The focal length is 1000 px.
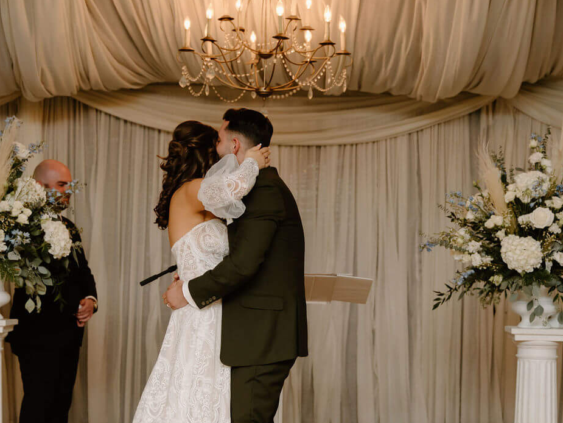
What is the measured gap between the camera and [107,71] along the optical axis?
6.81m

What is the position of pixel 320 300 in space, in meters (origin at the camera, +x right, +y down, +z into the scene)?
(0.20, 0.46, 5.19)

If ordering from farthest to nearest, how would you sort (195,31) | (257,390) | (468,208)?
(195,31), (468,208), (257,390)

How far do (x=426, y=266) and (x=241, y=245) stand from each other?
3589mm

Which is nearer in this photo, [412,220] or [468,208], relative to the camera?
[468,208]

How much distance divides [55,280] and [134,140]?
2.34 m

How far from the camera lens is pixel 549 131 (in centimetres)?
540

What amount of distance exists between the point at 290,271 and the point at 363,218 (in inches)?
133

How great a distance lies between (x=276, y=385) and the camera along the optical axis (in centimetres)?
418

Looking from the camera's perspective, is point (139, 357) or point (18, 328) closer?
point (18, 328)

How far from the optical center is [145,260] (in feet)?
24.8

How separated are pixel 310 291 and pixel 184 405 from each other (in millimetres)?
1152

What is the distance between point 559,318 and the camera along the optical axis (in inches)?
193

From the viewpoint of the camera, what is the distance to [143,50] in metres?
6.67

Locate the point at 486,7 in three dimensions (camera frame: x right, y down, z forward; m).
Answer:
(1.25, -1.24, 6.14)

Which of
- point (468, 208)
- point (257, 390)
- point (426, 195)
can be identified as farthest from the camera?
point (426, 195)

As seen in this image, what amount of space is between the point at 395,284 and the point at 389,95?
1.42m

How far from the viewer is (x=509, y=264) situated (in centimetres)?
476

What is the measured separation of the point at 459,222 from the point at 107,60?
2804mm

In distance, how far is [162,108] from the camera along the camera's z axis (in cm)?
754

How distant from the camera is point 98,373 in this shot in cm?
733

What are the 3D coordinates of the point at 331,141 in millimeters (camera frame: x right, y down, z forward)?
(378, -529, 7569)
